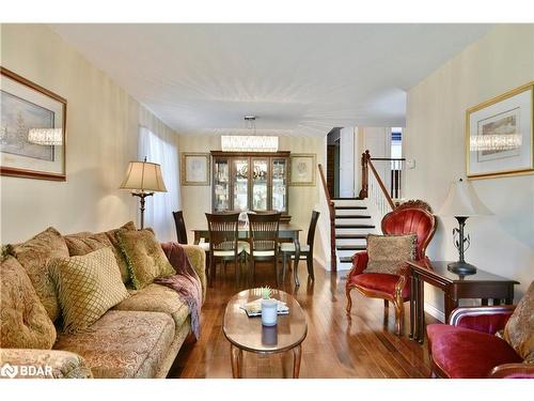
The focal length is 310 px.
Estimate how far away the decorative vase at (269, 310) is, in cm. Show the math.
Edges: (269, 298), (269, 326)
Actual size ≈ 16.1 cm
Apparent size = 326 - 298 = 28 px
Distance = focal length * actual size / apparent size = 310 * 16.1 / 28 = 178.2 cm
